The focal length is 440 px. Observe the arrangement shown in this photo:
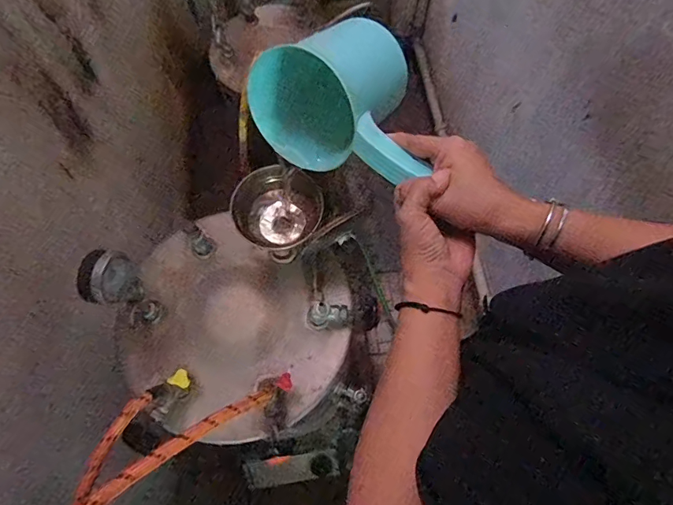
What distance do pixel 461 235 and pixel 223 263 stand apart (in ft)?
1.300

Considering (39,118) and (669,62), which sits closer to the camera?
(669,62)

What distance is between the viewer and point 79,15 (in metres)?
0.849

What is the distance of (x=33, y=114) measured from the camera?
68.6 centimetres

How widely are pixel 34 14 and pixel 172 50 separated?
665 mm

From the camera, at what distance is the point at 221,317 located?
64.6 centimetres

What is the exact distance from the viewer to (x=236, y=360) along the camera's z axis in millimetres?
621

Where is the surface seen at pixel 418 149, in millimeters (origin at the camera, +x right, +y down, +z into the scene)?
(75, -94, 403)

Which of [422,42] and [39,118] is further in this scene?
[422,42]

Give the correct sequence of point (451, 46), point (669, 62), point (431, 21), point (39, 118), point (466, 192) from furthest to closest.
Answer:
point (431, 21), point (451, 46), point (39, 118), point (669, 62), point (466, 192)

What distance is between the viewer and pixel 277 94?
1.523ft

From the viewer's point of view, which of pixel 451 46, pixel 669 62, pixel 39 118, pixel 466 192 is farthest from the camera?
pixel 451 46

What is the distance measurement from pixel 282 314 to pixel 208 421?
0.223 metres

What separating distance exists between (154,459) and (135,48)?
1.141m

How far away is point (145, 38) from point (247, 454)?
44.80 inches

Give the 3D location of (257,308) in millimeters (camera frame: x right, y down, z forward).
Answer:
(-115, 82, 650)

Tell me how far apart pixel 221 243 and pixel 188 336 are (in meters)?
0.145

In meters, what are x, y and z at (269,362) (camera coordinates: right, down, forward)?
(-0.093, 0.153, 0.619)

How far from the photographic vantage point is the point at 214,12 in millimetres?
801

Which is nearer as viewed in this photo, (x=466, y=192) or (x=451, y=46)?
(x=466, y=192)

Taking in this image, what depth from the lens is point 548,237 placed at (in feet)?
1.182

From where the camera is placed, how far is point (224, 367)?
615 mm

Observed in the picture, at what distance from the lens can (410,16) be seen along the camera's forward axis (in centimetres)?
148.5
